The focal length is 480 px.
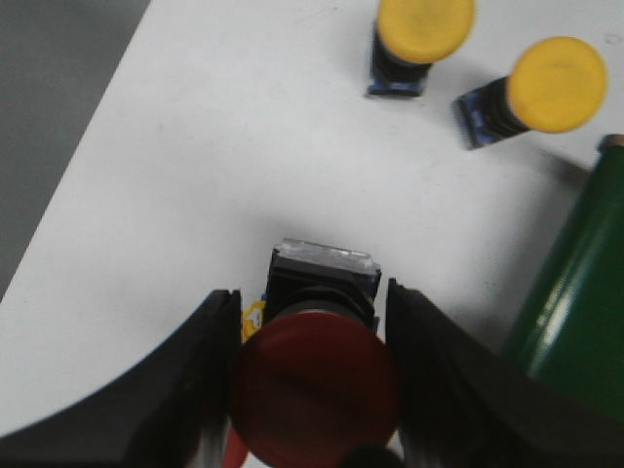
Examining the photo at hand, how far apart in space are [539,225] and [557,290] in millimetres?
74

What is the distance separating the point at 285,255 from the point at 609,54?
228 mm

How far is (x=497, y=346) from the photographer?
264 mm

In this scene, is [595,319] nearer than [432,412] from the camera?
No

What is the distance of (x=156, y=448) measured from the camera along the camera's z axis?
0.211 ft

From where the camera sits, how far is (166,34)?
0.26 m

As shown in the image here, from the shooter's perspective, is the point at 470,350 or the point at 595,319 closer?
the point at 470,350

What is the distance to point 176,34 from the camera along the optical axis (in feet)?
0.85

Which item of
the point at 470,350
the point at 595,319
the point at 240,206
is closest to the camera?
the point at 470,350

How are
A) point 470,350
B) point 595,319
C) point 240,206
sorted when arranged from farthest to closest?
1. point 240,206
2. point 595,319
3. point 470,350

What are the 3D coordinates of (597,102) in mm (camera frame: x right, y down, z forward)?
(111, -43, 189)

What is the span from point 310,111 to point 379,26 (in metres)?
0.08

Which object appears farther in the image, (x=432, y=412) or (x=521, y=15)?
(x=521, y=15)

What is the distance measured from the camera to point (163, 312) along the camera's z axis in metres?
0.26

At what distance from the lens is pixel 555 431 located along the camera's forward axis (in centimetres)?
6.2

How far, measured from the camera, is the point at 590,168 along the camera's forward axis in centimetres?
26.3

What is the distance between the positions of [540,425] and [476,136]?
198 mm

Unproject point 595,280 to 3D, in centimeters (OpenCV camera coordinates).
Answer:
(11.4, 2.7, 19.4)

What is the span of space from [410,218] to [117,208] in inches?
6.31

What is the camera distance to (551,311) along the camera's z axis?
19.8cm

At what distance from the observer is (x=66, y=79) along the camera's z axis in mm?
1062

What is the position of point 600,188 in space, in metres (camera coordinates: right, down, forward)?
(0.119, -0.010, 0.199)
